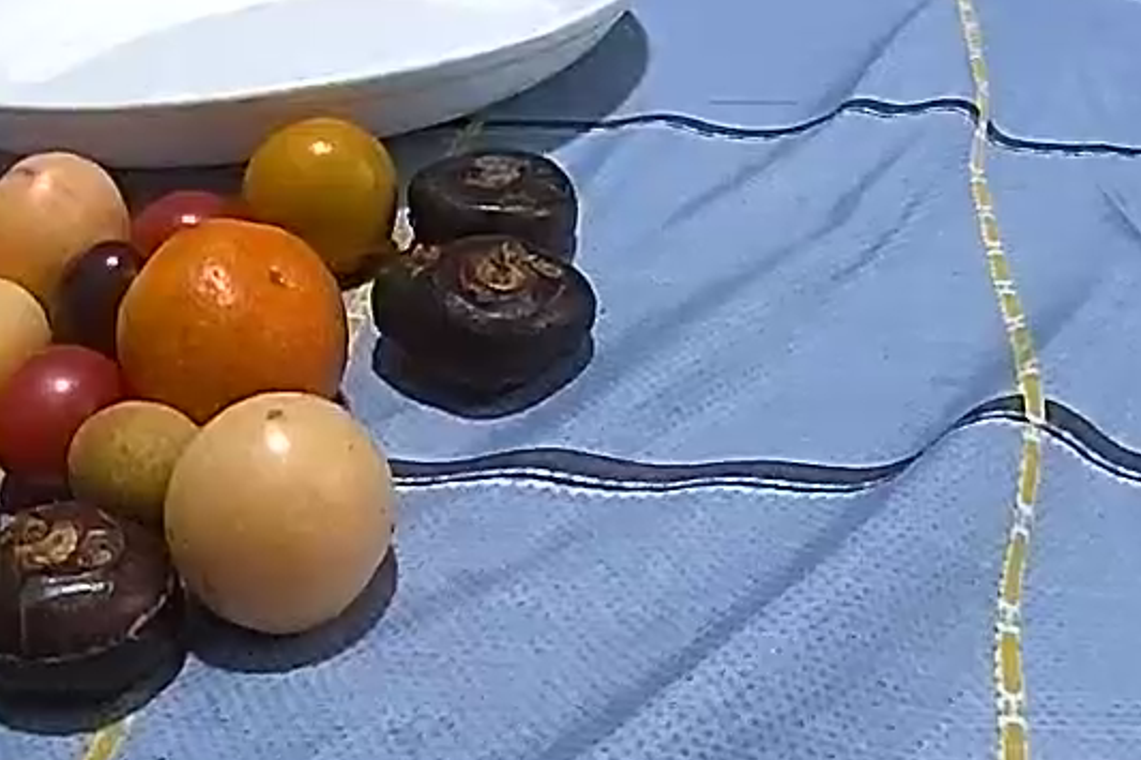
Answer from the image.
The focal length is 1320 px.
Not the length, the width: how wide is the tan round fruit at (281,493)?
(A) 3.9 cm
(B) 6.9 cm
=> A
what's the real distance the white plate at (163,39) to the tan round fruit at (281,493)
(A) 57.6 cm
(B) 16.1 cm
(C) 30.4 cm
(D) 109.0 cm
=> C
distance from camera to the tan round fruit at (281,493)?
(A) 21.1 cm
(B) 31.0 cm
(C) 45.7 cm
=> A
